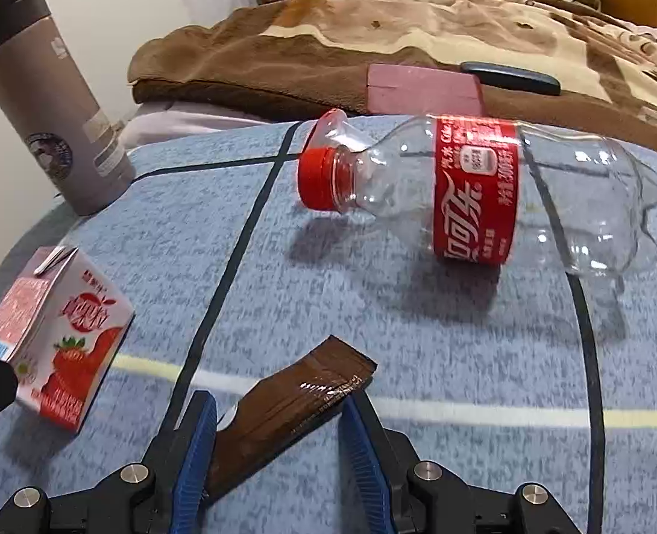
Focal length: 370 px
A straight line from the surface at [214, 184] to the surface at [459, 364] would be 18.4 centimeters long.
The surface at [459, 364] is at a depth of 12.4 centimeters.
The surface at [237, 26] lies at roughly 59.0 centimeters from the camera.
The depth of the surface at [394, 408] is 11.7 centimeters.
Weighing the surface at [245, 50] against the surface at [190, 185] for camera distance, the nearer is the surface at [190, 185].
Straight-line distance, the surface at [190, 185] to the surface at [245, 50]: 37.8 centimeters.
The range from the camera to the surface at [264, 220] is 19.5 centimeters.
